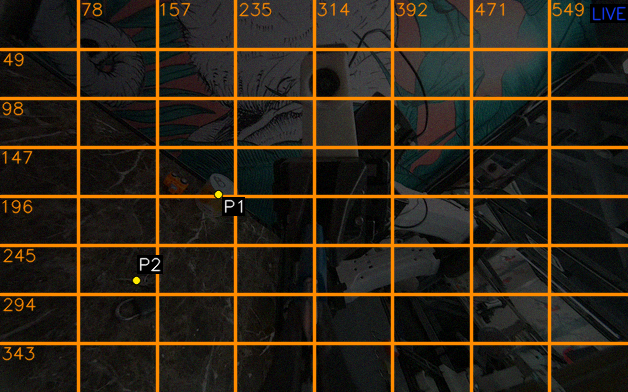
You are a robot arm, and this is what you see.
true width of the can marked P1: 7.1 cm
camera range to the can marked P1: 48.6 cm
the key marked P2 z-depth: 32.2 cm
